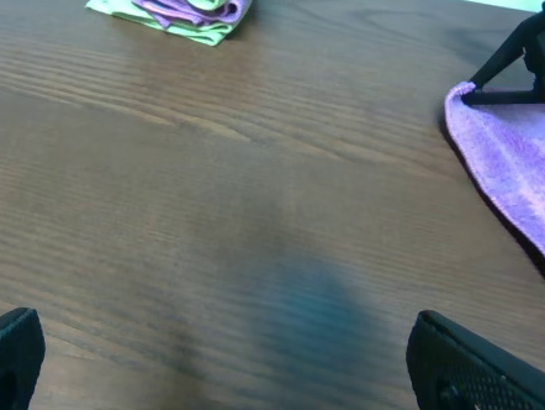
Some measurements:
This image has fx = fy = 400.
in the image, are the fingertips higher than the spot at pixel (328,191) no
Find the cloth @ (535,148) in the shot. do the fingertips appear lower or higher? lower
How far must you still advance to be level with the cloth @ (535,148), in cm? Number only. 24.5
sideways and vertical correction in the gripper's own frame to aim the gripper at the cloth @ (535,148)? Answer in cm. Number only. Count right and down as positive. +26.4, +4.5
